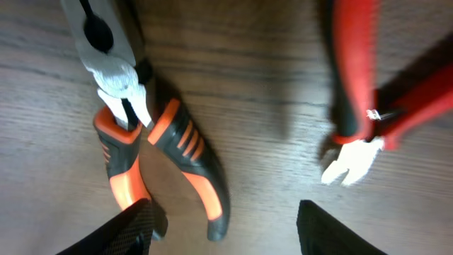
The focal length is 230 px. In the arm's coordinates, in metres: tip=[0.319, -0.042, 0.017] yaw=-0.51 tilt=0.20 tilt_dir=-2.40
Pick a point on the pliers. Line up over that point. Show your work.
Pliers: at (144, 106)
Spot straight below the gripper: (227, 162)
Offset right in the image ≈ -0.031 m
Offset up in the image ≈ 0.040 m
Image right, in the arm's axes = (cos(yaw), sin(yaw)) = (cos(-0.51), sin(-0.51)) = (0.873, -0.488)
Image up, in the arm's axes = (-sin(yaw), cos(yaw)) = (0.488, 0.873)
Move = offset right * image right + offset up * image up = -0.031 * (0.873, -0.488) + 0.040 * (0.488, 0.873) = (-0.008, 0.050) m
Goal = tip + move = (0.319, -0.042) + (-0.008, 0.050) = (0.311, 0.008) m
Distance to move = sqrt((-0.008)^2 + 0.050^2) = 0.051 m
Lined up already (within 0.02 m)? 0.051 >= 0.02, so no
